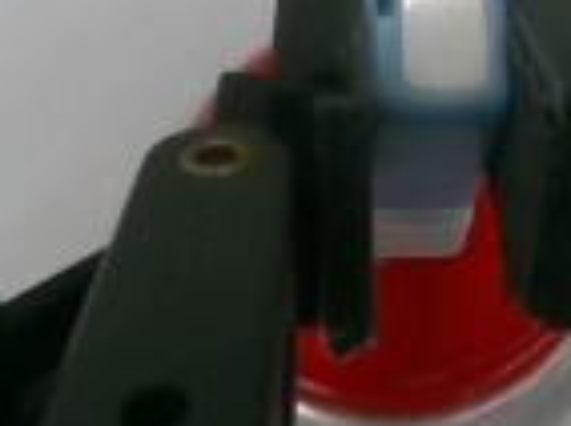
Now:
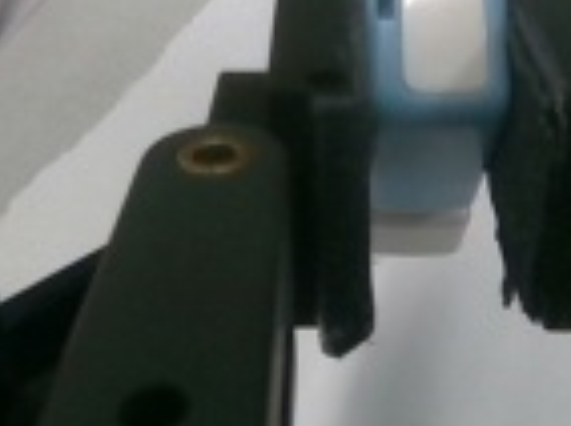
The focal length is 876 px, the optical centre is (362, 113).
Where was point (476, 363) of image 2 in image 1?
out of view
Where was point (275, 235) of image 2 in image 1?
on the gripper
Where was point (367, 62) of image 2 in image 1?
moved
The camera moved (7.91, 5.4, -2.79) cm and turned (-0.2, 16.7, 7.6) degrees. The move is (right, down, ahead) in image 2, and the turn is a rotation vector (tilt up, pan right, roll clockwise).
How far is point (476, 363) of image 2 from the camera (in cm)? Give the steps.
In image 1: out of view, so can't triangulate
Estimated depth ≈ 16.5 cm
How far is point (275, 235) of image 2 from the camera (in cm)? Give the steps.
In image 1: it moves with the camera, so can't triangulate
Estimated depth ≈ 6.6 cm
